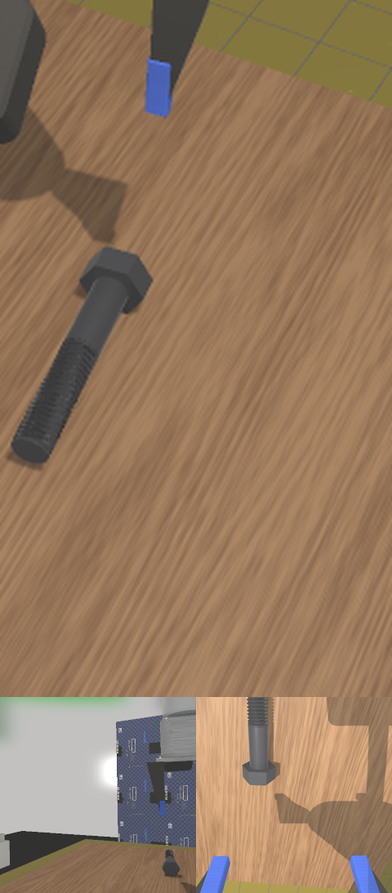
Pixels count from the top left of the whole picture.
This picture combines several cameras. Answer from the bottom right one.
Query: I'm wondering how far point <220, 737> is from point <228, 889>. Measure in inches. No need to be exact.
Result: 8 inches
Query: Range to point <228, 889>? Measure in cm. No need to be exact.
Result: 30 centimeters
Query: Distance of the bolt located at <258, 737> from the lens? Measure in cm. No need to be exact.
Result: 17 centimeters
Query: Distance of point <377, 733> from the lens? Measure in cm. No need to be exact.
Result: 19 centimeters
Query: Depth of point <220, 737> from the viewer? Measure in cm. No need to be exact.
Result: 19 centimeters
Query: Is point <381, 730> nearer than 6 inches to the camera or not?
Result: No
